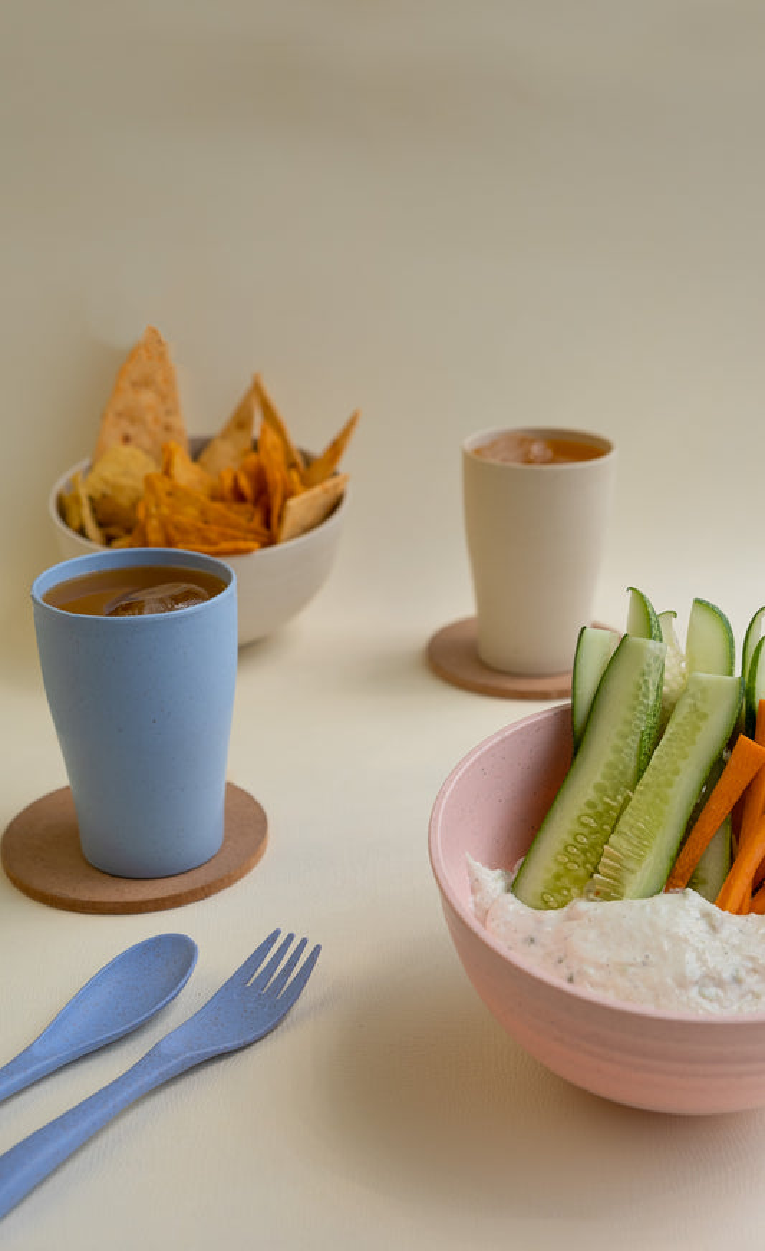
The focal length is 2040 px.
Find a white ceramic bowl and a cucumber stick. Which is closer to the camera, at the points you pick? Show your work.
White ceramic bowl: at (254, 571), depth: about 98.4 cm
Cucumber stick: at (596, 778), depth: about 75.3 cm
Comparison: 75.3 < 98.4
Closer to the camera: cucumber stick
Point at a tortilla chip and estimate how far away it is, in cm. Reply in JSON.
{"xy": [144, 402], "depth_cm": 105.5}
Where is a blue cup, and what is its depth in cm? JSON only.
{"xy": [144, 718], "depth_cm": 79.9}
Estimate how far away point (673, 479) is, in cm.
116.2
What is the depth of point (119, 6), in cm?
105.3
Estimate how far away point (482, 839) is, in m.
0.760
